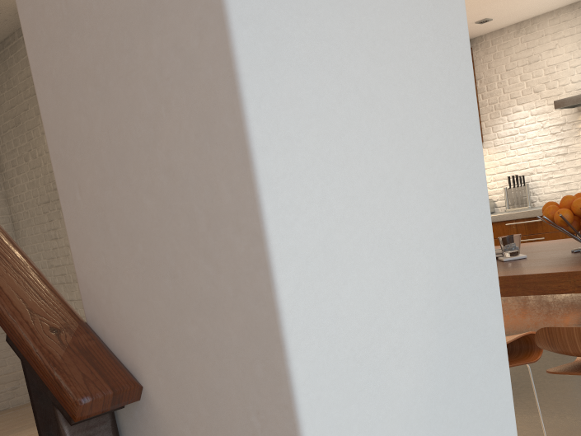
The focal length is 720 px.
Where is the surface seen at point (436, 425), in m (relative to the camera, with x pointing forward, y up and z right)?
(0.94, -0.28, 0.20)

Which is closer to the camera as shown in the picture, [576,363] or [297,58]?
[297,58]

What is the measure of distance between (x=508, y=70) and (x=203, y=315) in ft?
25.5

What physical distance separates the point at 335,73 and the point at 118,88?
0.89ft

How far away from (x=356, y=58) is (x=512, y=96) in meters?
7.59

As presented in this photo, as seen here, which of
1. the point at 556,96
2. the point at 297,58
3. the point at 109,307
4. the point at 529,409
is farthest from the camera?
the point at 556,96

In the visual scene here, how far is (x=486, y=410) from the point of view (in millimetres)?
1027

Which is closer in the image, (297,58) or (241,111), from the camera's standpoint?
(241,111)

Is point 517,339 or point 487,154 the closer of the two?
point 517,339

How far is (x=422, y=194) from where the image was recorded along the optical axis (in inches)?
38.1

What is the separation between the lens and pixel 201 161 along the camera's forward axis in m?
0.84

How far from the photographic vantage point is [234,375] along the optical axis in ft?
2.77

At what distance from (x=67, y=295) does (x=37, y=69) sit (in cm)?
521

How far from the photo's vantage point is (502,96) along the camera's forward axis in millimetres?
8145

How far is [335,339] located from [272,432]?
0.13 meters

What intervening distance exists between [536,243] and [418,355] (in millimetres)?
2757

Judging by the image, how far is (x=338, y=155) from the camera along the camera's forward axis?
0.86 meters

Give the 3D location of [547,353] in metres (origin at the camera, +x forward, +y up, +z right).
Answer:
(2.81, -0.53, 1.02)

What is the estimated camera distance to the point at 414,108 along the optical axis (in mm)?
974

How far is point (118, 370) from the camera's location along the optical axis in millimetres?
1001

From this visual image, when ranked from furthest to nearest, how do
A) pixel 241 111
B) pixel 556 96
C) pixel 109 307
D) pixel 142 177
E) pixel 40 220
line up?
pixel 556 96
pixel 40 220
pixel 109 307
pixel 142 177
pixel 241 111

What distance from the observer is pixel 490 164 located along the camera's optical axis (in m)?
8.31

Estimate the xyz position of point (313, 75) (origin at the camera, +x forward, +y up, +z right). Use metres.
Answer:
(0.85, 0.16, 0.03)
